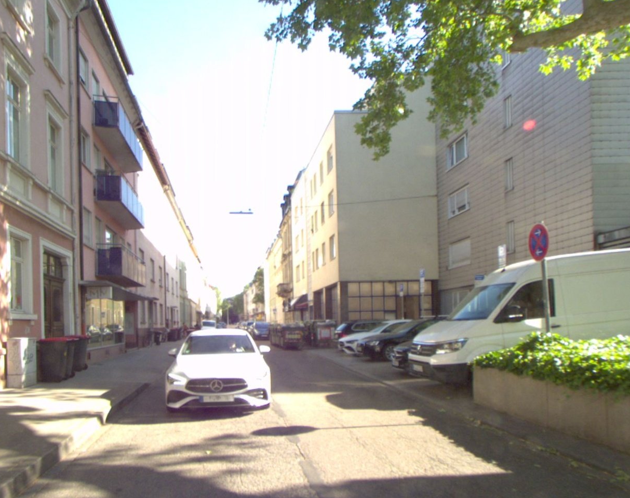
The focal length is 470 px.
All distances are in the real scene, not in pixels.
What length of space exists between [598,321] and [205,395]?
23.9 feet

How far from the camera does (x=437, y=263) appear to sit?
29954 mm

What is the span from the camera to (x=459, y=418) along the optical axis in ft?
26.2

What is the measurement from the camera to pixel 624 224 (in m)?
18.4

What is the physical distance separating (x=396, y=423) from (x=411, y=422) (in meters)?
0.33

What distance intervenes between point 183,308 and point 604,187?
127 feet

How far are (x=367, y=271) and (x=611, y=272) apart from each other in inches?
769

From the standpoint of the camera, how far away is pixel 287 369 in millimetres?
15752

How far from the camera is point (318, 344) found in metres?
25.0

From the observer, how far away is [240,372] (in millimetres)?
7849

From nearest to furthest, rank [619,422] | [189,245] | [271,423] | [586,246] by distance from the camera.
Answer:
[619,422] → [271,423] → [586,246] → [189,245]

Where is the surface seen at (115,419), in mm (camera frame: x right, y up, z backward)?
(-3540, -2981, -7580)

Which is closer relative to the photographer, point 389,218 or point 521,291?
point 521,291

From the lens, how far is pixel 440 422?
7907 mm

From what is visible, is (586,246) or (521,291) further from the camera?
(586,246)

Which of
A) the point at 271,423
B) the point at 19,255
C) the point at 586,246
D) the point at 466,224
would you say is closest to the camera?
the point at 271,423

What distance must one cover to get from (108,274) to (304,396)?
9876 mm

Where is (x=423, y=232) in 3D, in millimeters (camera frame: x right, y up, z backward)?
(6089, 764, -30111)

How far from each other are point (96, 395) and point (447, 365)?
23.3 ft

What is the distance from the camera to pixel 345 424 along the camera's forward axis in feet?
24.4

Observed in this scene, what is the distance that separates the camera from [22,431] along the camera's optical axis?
5929 mm

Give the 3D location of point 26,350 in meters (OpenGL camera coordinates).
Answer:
(-6.34, -2.14, -9.29)

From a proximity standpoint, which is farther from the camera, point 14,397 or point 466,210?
point 466,210
